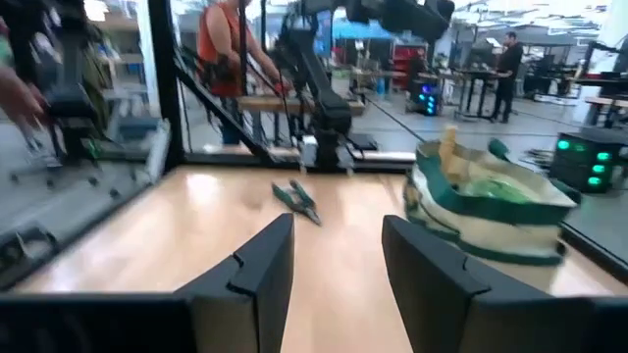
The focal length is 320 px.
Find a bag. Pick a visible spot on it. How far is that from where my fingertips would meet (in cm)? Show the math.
Where the fingertips would meet: at (343, 230), depth ≈ 10.9 cm
Bag: at (489, 205), depth ≈ 25.8 cm
Forward = object depth − fingertip depth = 25.8 − 10.9 = 14.9 cm
Right of the fingertips ≈ 13.3 cm
Down from the fingertips ≈ 0.5 cm
Straight-line distance = √(forward² + right² + down²) = √(14.9² + 13.3² + 0.5²) = 20.0 cm
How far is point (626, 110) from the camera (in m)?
3.080
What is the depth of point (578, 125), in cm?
363.5
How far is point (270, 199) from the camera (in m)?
0.599
